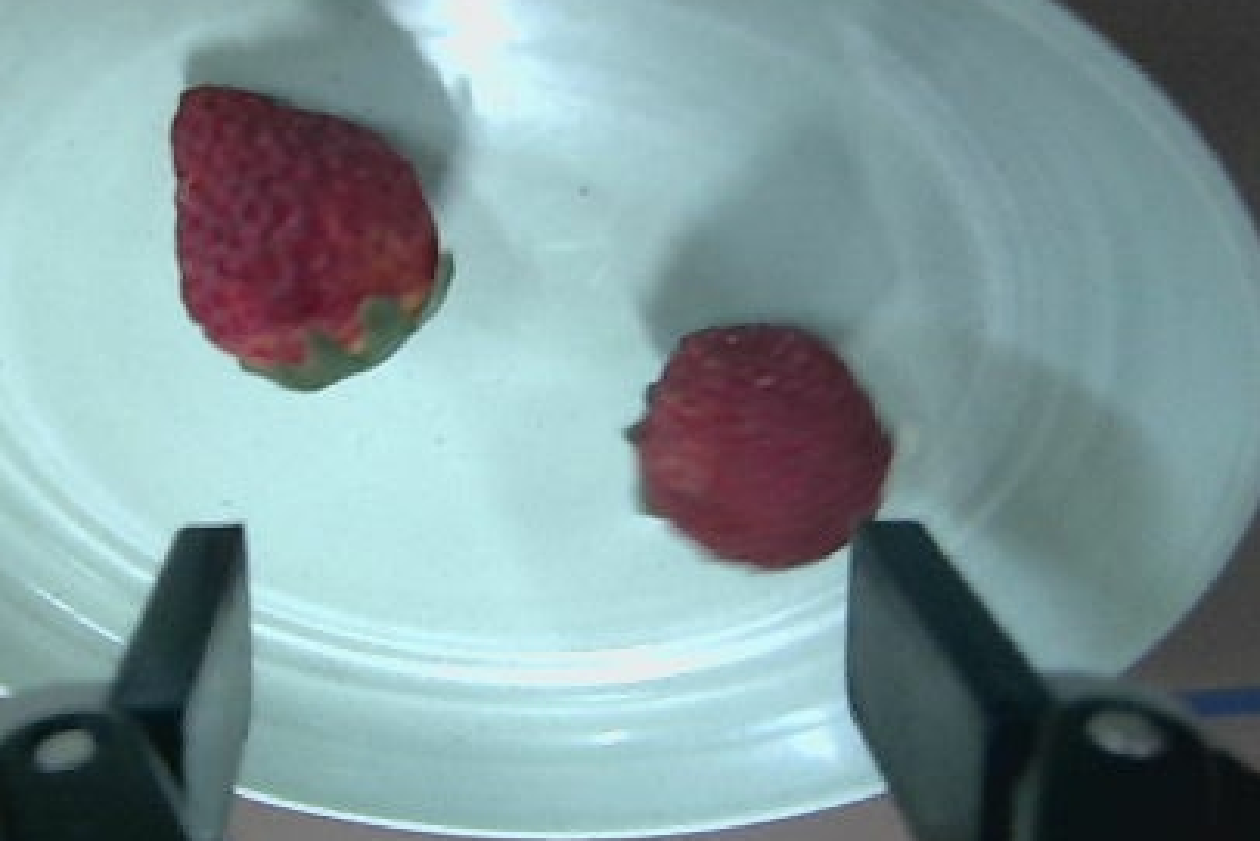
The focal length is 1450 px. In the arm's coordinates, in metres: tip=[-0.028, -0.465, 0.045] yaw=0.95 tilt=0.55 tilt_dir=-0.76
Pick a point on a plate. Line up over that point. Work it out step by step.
Plate: at (1041, 259)
Spot straight below the gripper: (565, 284)
Error right in the picture: about 0.056 m
Error up in the picture: about 0.014 m
Picture right, in the arm's axes = (cos(yaw), sin(yaw)) = (cos(0.95), sin(0.95)) = (0.582, 0.813)
Picture up, in the arm's axes = (-sin(yaw), cos(yaw)) = (-0.813, 0.582)
Move = error right * picture right + error up * picture up = 0.056 * (0.582, 0.813) + 0.014 * (-0.813, 0.582) = (0.021, 0.054) m
Target = tip + move = (-0.028, -0.465) + (0.021, 0.054) = (-0.007, -0.411) m
Distance to move = sqrt(0.021^2 + 0.054^2) = 0.058 m
Lined up before the move (within 0.02 m)? 0.058 >= 0.02, so no
